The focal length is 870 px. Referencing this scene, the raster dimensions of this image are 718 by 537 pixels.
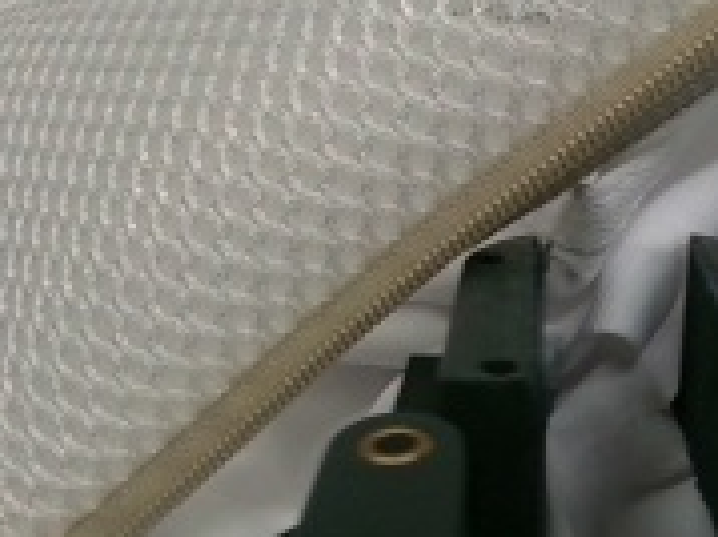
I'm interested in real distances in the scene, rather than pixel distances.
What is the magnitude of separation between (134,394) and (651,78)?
6.8 centimetres

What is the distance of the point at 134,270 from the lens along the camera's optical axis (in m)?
0.127

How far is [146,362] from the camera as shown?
0.379 ft

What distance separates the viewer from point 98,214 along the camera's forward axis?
13.4 cm

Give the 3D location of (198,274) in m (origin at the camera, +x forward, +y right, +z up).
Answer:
(0.121, -0.020, -0.001)

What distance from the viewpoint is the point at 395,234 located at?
0.309ft

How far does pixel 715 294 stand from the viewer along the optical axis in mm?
84

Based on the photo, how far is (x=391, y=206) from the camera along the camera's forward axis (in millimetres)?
96

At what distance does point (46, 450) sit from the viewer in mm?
110

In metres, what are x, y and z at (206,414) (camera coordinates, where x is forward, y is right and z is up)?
(0.101, -0.016, -0.016)

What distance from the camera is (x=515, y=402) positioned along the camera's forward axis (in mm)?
74

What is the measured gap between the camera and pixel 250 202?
0.118m

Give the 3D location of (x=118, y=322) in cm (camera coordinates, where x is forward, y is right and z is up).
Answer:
(12.7, -3.2, -0.7)
